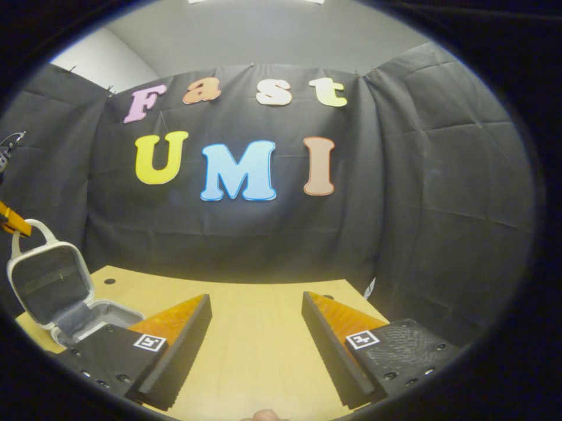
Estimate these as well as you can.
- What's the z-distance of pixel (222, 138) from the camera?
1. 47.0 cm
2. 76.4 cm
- 2
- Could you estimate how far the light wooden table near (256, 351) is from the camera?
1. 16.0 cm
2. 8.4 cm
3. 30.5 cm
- 3
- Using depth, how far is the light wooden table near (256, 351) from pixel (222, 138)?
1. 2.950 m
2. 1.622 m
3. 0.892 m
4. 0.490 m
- 3
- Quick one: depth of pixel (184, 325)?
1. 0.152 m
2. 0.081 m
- 2
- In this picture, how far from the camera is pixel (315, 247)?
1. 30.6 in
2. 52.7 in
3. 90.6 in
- 1
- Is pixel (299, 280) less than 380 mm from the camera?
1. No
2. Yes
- 1
